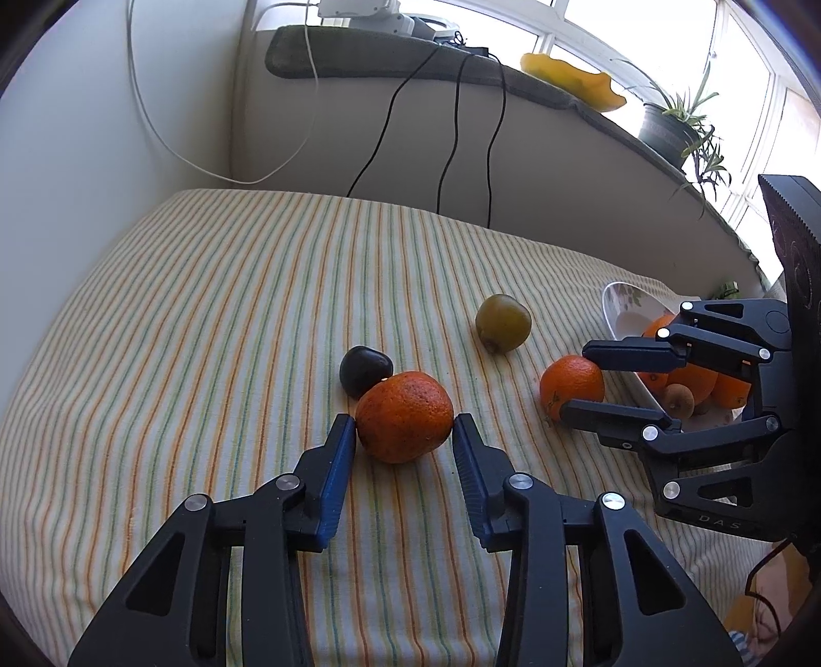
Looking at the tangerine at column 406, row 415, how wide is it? 4 centimeters
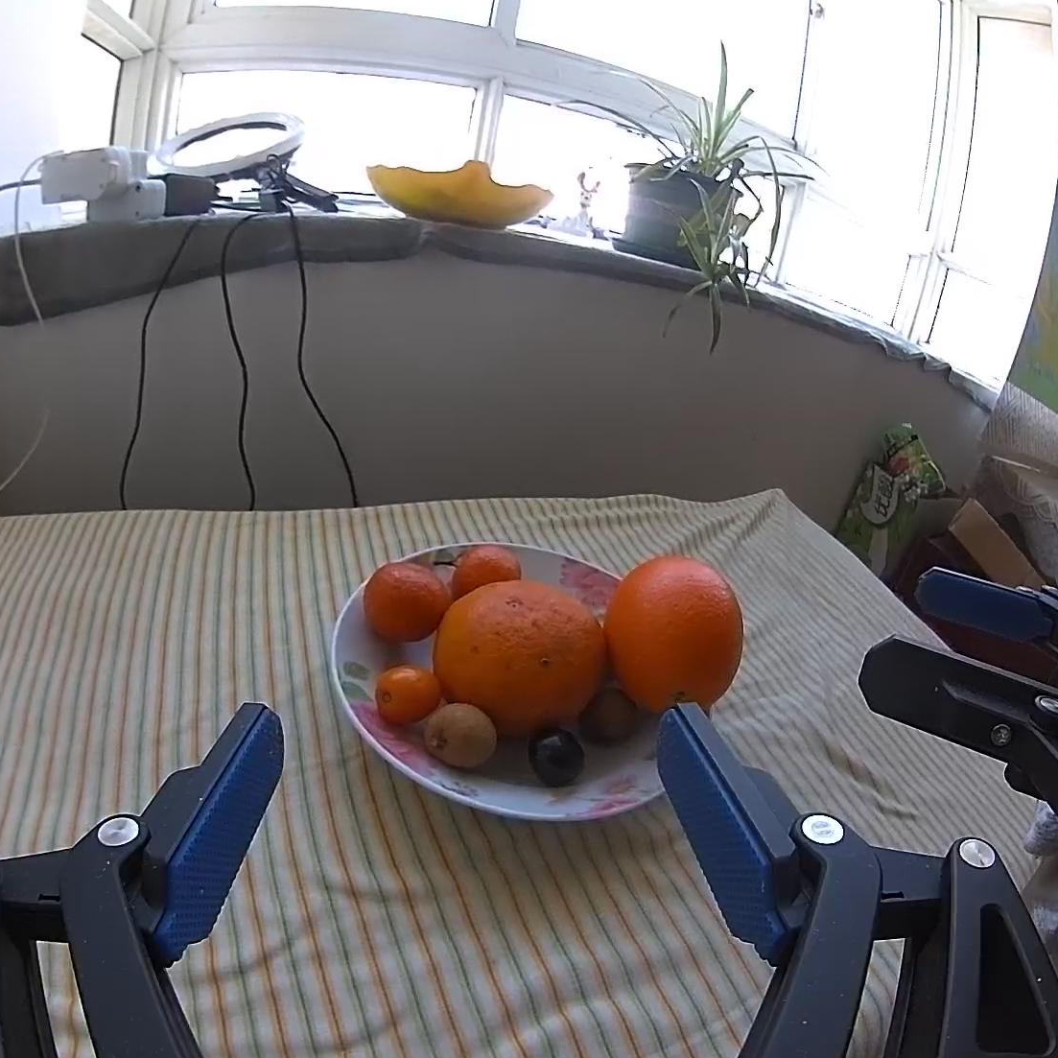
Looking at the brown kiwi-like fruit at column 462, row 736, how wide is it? 3 centimeters
